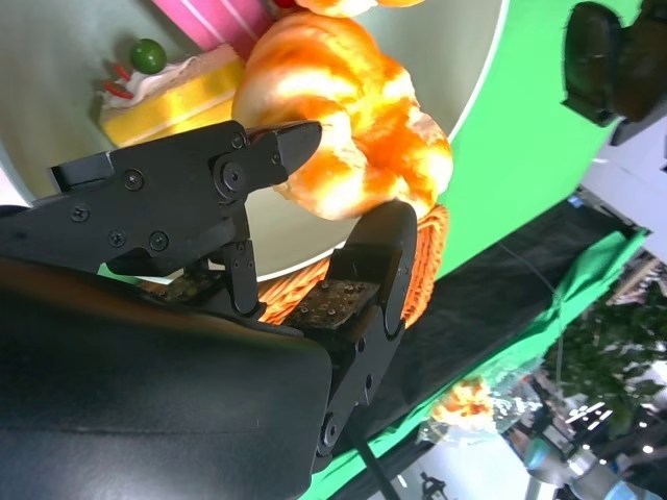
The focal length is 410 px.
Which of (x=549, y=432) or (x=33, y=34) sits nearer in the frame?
(x=33, y=34)

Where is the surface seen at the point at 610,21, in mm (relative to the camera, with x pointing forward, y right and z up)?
(161, 109, 92)

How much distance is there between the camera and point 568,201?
105.0 cm

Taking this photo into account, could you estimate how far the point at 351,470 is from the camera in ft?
2.894

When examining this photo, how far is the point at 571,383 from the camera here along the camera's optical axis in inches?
153.83

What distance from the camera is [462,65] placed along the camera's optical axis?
204 mm

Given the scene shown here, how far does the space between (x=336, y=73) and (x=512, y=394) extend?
92.7 centimetres

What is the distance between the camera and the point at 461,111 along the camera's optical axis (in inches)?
8.45

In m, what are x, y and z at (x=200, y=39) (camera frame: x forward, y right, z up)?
(0.177, -0.061, 0.093)

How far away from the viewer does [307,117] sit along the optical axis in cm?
16.2

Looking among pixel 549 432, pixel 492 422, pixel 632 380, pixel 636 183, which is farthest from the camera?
pixel 632 380

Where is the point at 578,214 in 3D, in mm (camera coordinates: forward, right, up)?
(1024, 611, 90)

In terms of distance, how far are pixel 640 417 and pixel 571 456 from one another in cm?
400.5

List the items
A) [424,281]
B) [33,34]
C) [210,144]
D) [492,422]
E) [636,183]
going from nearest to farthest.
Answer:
[210,144], [33,34], [424,281], [492,422], [636,183]

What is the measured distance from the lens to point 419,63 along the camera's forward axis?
22.5cm

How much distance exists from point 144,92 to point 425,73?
5.70 inches

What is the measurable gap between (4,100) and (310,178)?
10.2 cm

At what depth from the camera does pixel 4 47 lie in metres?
0.122

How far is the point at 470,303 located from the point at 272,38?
873mm

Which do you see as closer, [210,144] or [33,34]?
[210,144]

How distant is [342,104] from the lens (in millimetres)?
158

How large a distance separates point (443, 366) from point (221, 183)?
33.36 inches

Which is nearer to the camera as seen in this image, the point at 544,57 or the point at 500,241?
the point at 544,57
